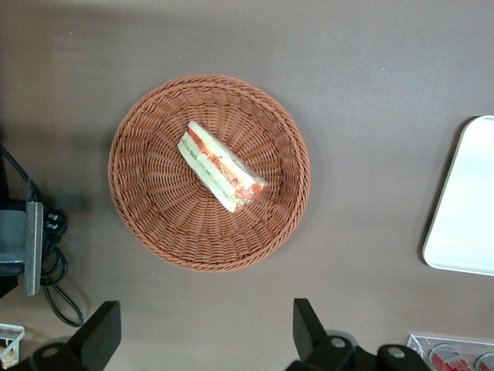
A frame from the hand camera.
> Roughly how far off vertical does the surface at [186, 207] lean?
88 deg
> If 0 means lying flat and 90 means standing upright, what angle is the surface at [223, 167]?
41 deg
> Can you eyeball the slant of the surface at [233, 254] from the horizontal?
57 deg
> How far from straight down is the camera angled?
14 deg
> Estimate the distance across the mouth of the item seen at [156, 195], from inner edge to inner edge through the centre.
27.3 cm
